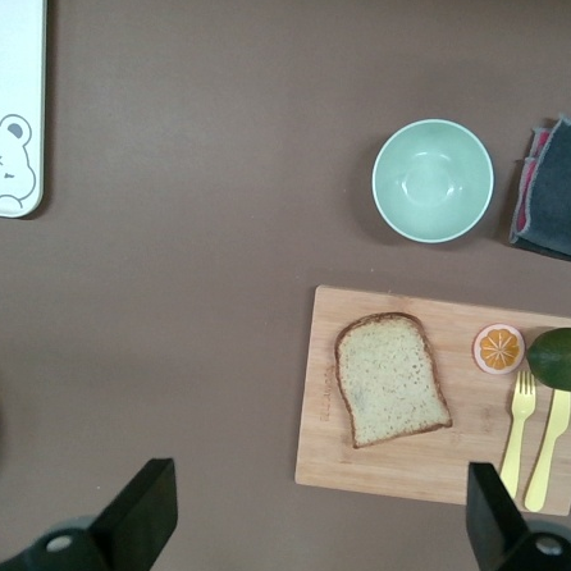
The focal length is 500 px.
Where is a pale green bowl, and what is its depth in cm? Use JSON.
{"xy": [434, 167], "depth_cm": 53.3}
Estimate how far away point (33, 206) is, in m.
0.56
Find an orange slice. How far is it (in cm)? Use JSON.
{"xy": [499, 343], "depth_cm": 55.5}
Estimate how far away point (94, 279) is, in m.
0.57
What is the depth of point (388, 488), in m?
0.59
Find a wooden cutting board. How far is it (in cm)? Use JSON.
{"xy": [423, 467], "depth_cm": 58.6}
